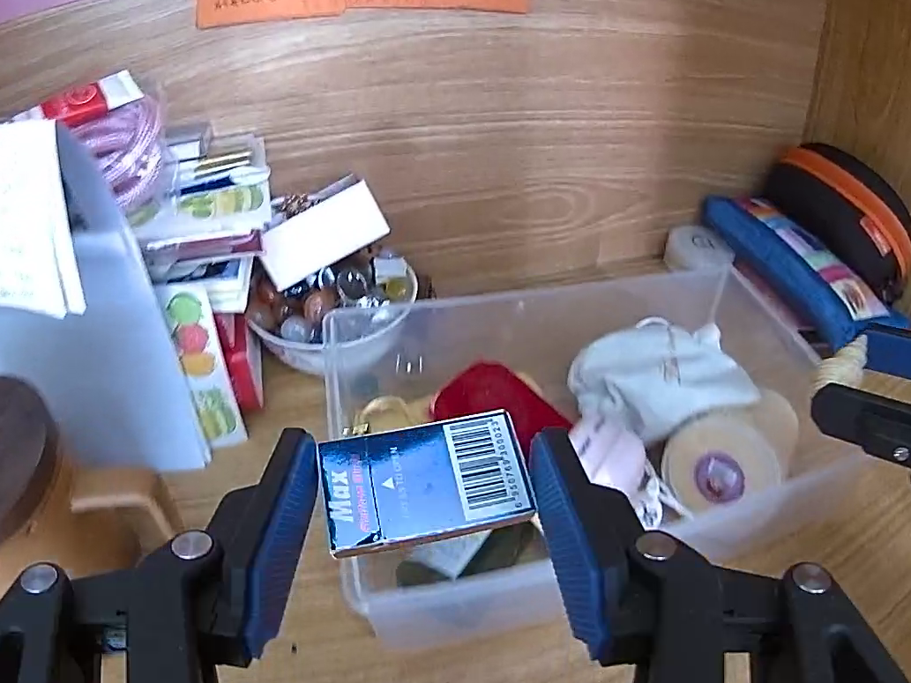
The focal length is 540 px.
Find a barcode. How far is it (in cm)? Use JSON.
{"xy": [482, 445], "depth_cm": 12.0}
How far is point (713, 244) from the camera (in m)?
0.433
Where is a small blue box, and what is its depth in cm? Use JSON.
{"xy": [453, 477], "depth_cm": 11.5}
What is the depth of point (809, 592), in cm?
5.8
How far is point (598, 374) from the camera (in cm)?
27.6
